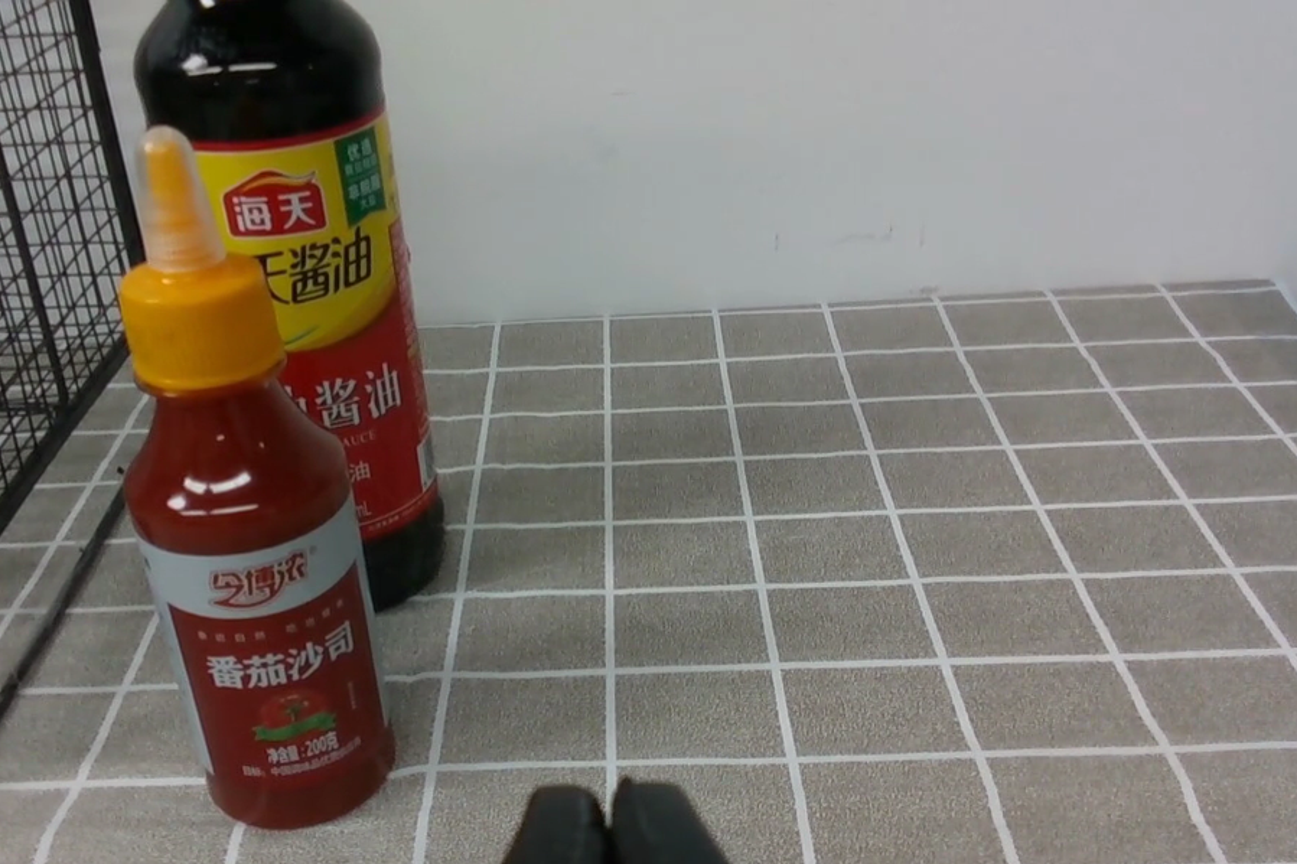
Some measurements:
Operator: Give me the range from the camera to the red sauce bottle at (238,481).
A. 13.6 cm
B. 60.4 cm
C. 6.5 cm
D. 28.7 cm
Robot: D. 28.7 cm
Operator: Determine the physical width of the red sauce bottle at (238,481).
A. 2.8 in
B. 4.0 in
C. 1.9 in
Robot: C. 1.9 in
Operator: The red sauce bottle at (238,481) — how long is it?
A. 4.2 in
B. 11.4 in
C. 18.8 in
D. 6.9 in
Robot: D. 6.9 in
